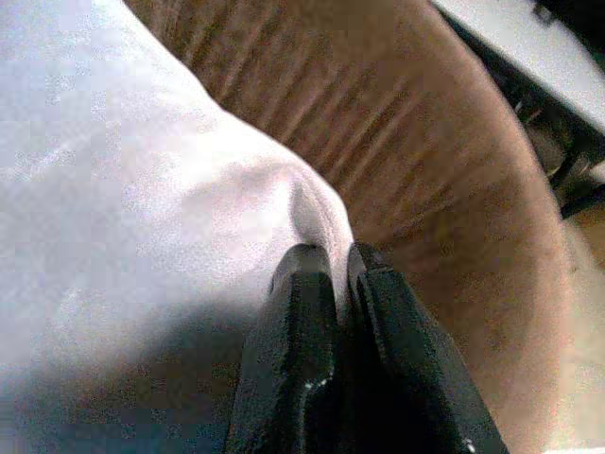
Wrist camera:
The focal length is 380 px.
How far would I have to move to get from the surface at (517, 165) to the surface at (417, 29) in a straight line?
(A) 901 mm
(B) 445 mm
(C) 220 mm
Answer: C
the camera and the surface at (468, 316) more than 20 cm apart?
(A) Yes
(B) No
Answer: A
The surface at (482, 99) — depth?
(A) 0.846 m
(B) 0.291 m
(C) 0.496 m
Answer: C
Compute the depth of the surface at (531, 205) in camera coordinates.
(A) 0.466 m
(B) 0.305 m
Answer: A
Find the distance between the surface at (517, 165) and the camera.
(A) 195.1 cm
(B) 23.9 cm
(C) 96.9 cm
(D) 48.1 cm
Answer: D
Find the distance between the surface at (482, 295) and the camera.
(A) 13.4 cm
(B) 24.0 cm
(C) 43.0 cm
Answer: C
